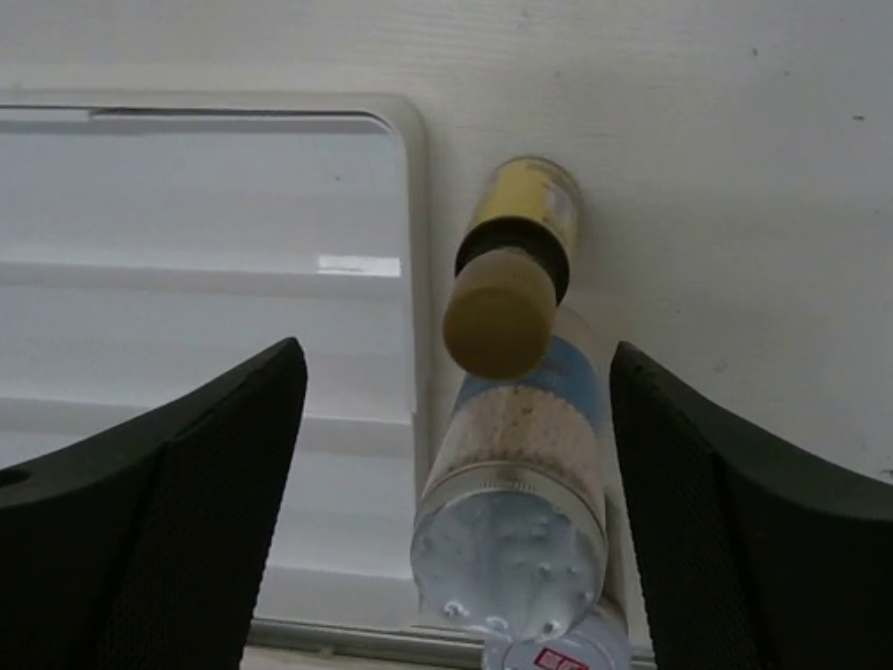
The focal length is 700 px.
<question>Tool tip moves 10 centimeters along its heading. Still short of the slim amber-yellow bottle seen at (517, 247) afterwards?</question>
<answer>Nope.</answer>
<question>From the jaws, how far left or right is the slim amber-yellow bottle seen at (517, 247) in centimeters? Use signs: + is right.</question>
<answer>1.5</answer>
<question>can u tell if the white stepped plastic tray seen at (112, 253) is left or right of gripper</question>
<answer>left</answer>
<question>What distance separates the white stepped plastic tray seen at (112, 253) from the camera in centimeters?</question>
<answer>34.4</answer>
